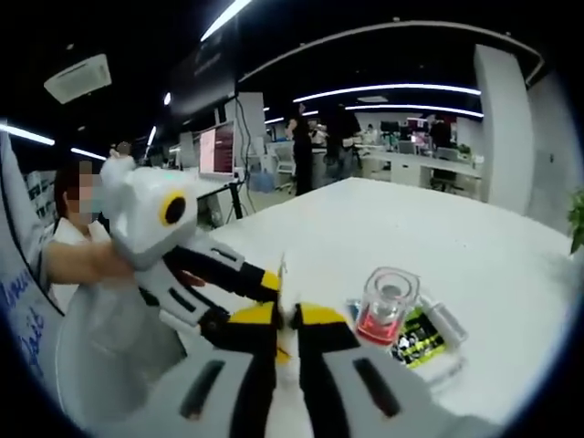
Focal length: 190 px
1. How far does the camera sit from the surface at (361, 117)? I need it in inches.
179.7 in
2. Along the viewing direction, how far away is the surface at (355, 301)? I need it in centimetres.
29.3 cm
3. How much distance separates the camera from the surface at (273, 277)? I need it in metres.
0.170 m
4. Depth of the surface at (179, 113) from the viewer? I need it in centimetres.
71.0 cm
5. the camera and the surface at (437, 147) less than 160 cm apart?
no
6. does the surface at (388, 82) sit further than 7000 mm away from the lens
no
